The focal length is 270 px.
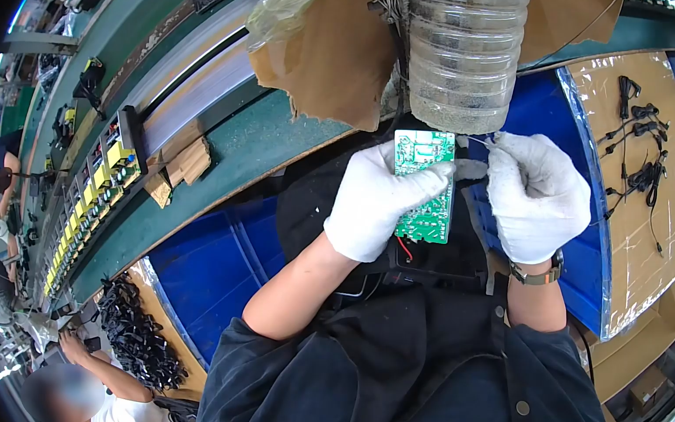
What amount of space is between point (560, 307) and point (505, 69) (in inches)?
12.46

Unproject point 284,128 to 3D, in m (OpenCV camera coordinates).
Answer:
(-0.060, -0.090, 0.282)

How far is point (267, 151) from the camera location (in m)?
0.290

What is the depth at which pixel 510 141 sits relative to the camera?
0.135 metres

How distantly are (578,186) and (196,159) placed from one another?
371mm

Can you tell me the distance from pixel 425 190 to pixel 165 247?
0.507 meters

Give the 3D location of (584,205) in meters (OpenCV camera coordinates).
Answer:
(0.158, -0.005, 0.118)

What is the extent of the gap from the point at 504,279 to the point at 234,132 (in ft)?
1.242

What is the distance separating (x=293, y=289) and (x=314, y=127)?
0.174 m

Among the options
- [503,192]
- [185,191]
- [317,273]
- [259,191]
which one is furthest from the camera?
[259,191]

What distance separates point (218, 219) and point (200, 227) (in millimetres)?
82

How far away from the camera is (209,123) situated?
0.295 meters

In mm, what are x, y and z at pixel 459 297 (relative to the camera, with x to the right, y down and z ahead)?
(144, 105, 286)

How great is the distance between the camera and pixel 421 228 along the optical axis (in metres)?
0.202

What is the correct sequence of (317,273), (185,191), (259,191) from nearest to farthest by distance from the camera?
(317,273) < (185,191) < (259,191)

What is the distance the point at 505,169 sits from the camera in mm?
141

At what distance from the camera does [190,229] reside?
1.815 ft

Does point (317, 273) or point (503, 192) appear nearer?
point (503, 192)

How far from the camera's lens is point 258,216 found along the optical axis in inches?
31.94

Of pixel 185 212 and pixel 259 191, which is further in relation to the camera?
pixel 259 191

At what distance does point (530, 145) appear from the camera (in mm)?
126

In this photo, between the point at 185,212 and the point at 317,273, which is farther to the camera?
the point at 185,212

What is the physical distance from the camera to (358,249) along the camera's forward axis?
215mm
